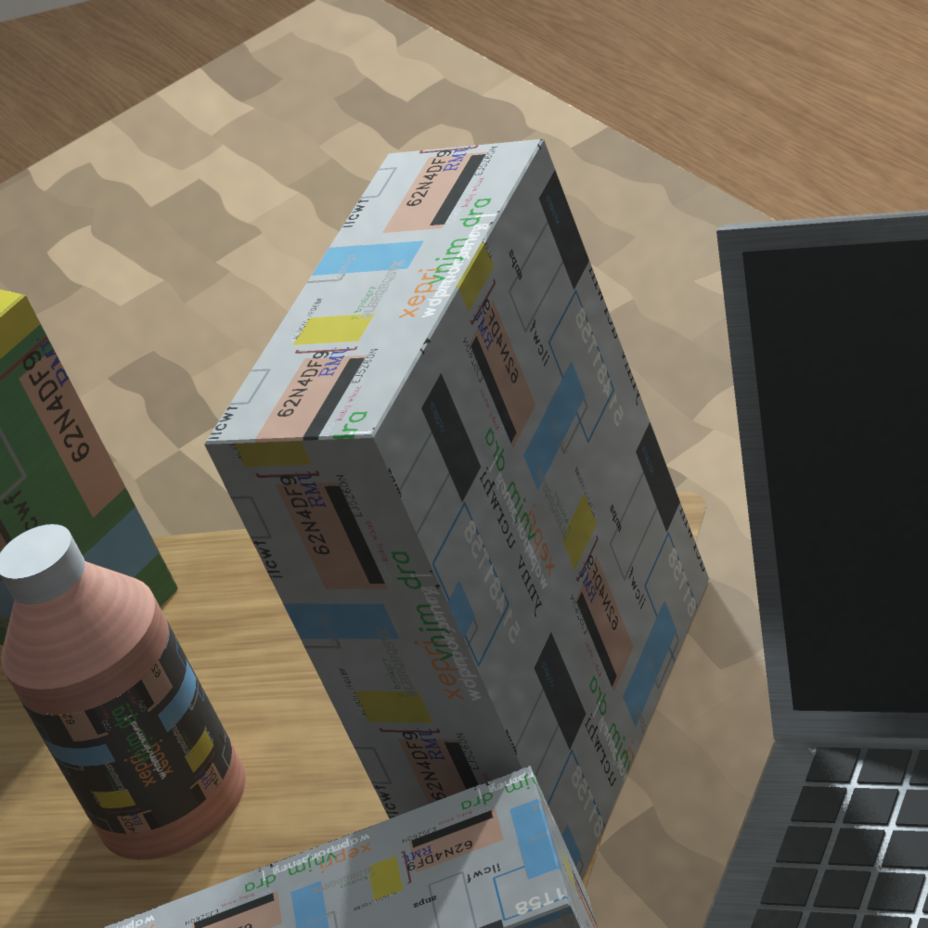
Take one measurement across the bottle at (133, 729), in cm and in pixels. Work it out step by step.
Real span: about 14.1 cm
Edges: (21, 533), (198, 842)
Apparent span = sqrt((198 - 21)^2 + (842 - 533)^2) = 356 px
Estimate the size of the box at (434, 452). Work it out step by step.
Real span: about 24.5 cm
Edges: (347, 219), (589, 863)
Apparent span = sqrt((589 - 347)^2 + (863 - 219)^2) = 688 px
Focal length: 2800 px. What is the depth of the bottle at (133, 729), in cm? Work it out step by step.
Depth = focal length * real span / apparent span = 2800 * 14.1 / 356 = 110.9 cm
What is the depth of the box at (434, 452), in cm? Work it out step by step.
Depth = focal length * real span / apparent span = 2800 * 24.5 / 688 = 99.7 cm
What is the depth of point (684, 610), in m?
1.085
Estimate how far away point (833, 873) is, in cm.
94.3
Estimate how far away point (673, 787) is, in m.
1.022
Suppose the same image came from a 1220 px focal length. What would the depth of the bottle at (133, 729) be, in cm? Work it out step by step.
Depth = focal length * real span / apparent span = 1220 * 14.1 / 356 = 48.3 cm
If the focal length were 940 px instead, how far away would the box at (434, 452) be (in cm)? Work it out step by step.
Depth = focal length * real span / apparent span = 940 * 24.5 / 688 = 33.5 cm
